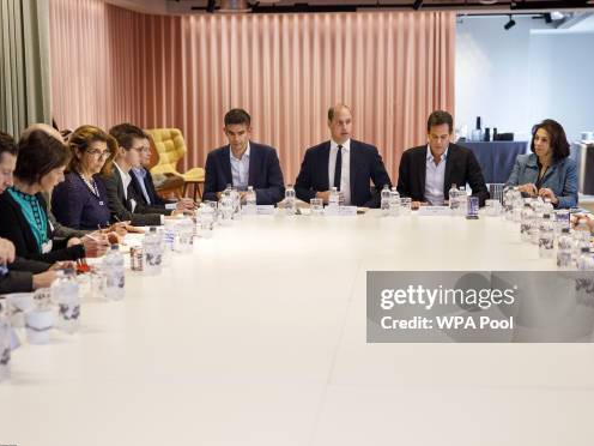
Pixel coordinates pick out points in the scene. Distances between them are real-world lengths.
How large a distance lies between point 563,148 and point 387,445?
5.08 metres

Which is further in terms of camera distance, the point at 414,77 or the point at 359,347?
the point at 414,77

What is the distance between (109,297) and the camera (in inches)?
135

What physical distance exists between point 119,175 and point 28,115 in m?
1.39

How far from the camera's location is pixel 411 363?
8.60ft

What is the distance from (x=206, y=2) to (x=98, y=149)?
7113 mm

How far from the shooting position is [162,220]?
596 cm

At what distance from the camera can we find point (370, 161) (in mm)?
7085

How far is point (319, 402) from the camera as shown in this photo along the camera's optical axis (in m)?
2.27

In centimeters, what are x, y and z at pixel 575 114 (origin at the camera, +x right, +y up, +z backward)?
(532, 207, -1784)

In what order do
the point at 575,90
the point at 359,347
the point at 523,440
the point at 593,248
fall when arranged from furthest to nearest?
1. the point at 575,90
2. the point at 593,248
3. the point at 359,347
4. the point at 523,440

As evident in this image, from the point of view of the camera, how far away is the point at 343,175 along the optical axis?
7082 millimetres

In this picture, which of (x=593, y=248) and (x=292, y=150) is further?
(x=292, y=150)

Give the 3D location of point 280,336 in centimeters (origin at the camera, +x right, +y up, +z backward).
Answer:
(-5, -35, -291)

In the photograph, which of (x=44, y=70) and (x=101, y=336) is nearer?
(x=101, y=336)

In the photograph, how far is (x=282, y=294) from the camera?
3.59 m

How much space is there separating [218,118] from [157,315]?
9659mm

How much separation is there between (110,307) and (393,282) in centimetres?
120

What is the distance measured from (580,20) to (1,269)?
552 inches

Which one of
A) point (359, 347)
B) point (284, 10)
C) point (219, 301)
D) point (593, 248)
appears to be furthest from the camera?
point (284, 10)

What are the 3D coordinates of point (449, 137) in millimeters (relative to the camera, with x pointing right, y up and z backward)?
(1136, 637, -6950)

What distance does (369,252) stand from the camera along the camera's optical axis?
4662 mm

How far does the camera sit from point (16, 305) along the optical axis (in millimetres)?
3015
